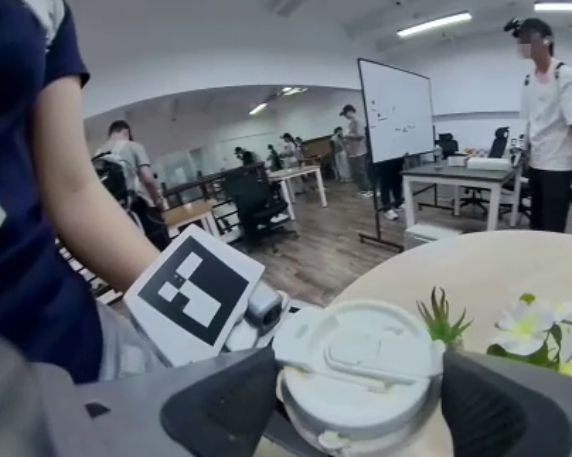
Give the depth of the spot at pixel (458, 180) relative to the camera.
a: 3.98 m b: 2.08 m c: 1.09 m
c
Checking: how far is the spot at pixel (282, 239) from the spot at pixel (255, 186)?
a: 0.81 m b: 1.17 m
a
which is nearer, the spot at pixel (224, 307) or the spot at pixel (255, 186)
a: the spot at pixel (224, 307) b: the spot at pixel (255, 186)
a
